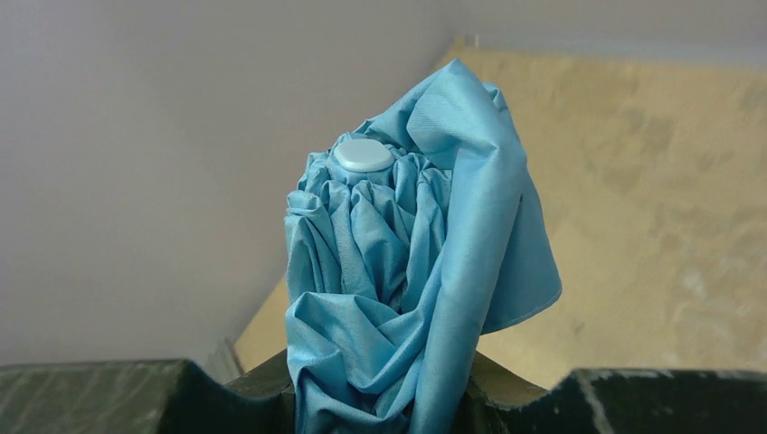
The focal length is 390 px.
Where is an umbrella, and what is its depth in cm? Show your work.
Location: (421, 267)
Edge pixels: (288, 248), (549, 245)
Size in pixels = √((549 - 288)² + (248 - 245)²) = 261 px
Physical size ≈ 6.2 cm
Distance from the camera = focal length × physical size / size in pixels = 390 × 6.2 / 261 = 9.3 cm
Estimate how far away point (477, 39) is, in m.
0.718
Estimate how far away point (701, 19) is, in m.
0.423
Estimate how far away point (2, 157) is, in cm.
46.9
